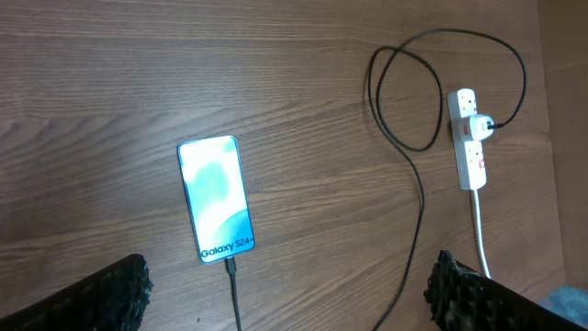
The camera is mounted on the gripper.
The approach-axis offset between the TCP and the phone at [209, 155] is 28.3 cm.
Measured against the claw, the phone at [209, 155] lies left.
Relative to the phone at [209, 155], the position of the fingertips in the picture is lower.
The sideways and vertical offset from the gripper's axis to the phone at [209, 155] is 11.2 cm left and 8.7 cm down.
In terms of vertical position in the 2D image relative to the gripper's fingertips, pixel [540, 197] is further up.
